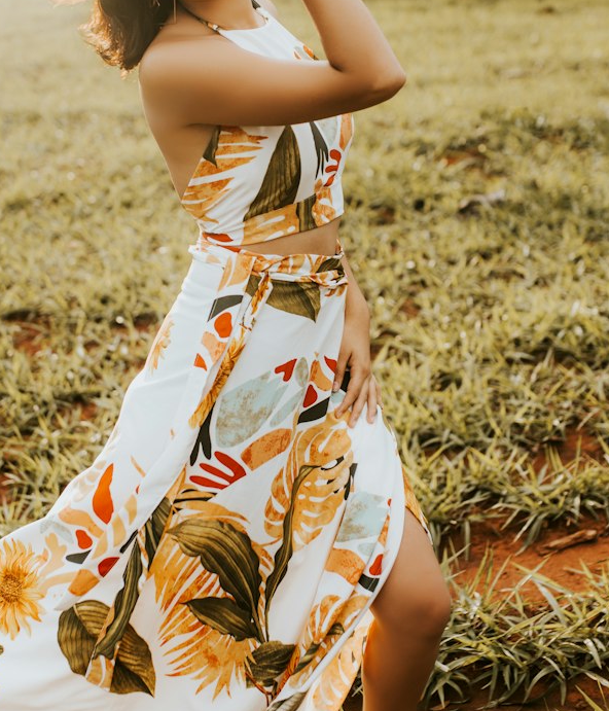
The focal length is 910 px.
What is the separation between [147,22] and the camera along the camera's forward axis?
73.1 inches

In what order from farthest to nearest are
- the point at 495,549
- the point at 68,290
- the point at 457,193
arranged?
the point at 457,193 → the point at 68,290 → the point at 495,549

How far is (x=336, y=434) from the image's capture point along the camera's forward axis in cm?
186

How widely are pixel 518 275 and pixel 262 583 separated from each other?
311 centimetres

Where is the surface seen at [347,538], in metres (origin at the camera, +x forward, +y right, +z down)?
(1.82, 0.08, 0.37)

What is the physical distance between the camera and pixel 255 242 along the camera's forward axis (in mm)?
1771

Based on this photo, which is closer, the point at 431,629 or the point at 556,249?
the point at 431,629

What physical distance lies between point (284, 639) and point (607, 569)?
122 cm

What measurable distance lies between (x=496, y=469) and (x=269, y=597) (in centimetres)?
141

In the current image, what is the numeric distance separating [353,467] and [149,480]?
0.43m

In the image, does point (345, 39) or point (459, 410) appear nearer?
point (345, 39)

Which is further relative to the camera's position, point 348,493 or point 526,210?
point 526,210

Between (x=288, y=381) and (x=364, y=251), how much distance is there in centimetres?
315

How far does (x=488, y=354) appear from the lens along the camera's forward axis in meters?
3.74

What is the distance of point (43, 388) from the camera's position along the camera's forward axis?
368cm

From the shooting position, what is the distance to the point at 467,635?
96.3 inches

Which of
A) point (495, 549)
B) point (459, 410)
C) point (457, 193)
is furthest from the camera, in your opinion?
point (457, 193)

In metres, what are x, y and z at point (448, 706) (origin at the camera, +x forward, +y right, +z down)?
(2.34, 0.37, 0.90)

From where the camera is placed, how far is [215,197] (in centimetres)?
175

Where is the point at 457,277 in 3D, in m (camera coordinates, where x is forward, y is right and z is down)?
(4.47, 0.74, -0.38)

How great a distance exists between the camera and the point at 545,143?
6408mm

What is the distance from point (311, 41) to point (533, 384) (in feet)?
27.7

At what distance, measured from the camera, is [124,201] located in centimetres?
598
